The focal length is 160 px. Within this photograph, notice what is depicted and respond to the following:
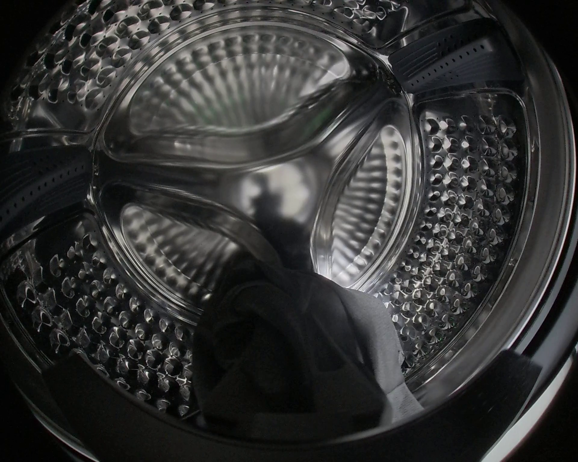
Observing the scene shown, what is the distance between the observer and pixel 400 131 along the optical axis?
0.17 metres

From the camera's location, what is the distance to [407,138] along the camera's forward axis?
0.17m

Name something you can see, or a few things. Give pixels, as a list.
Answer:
- drum (470, 181)

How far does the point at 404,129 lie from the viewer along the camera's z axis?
0.16 metres
